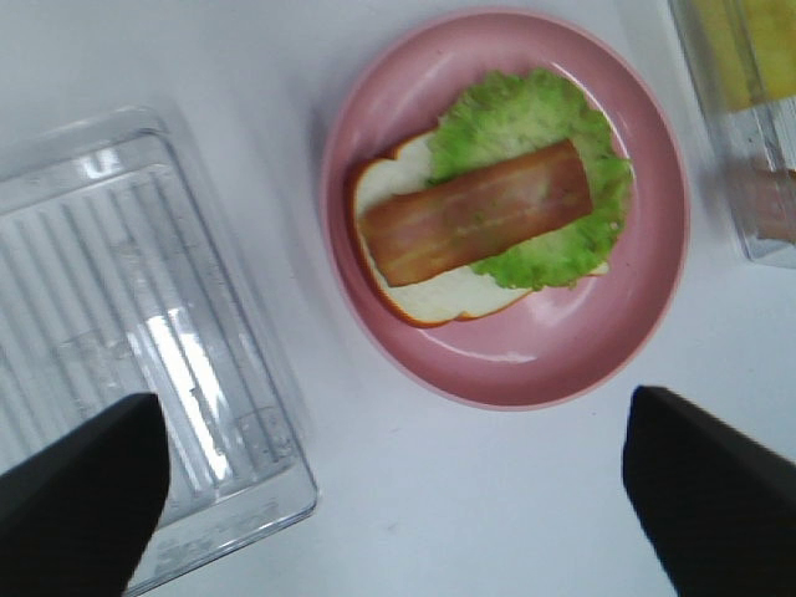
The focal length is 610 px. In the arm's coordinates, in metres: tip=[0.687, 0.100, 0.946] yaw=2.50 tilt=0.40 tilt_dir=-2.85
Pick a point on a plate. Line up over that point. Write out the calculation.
Plate: at (537, 353)
Where the gripper would land: (289, 309)
Error right in the picture ≈ 0.143 m
Error up in the picture ≈ -0.027 m
Picture right, in the arm's axes = (cos(yaw), sin(yaw)) = (cos(2.50), sin(2.50)) = (-0.801, 0.598)
Picture up, in the arm's axes = (-sin(yaw), cos(yaw)) = (-0.598, -0.801)
Move = error right * picture right + error up * picture up = 0.143 * (-0.801, 0.598) + (-0.027) * (-0.598, -0.801) = (-0.098, 0.107) m
New position = tip + move = (0.687, 0.100) + (-0.098, 0.107) = (0.589, 0.207) m
Length of the move = sqrt((-0.098)^2 + 0.107^2) = 0.145 m
Lined up before the move (within 0.02 m)? 0.145 >= 0.02, so no
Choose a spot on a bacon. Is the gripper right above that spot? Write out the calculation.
Bacon: at (457, 223)
Where the gripper would land: (289, 309)
Error right in the picture ≈ 0.081 m
Error up in the picture ≈ 0.048 m
Picture right, in the arm's axes = (cos(yaw), sin(yaw)) = (cos(2.50), sin(2.50)) = (-0.801, 0.598)
Picture up, in the arm's axes = (-sin(yaw), cos(yaw)) = (-0.598, -0.801)
Move = error right * picture right + error up * picture up = 0.081 * (-0.801, 0.598) + 0.048 * (-0.598, -0.801) = (-0.094, 0.010) m
New position = tip + move = (0.687, 0.100) + (-0.094, 0.010) = (0.593, 0.110) m
Length of the move = sqrt((-0.094)^2 + 0.010^2) = 0.095 m
Lined up (within 0.02 m)? 0.095 >= 0.02, so no
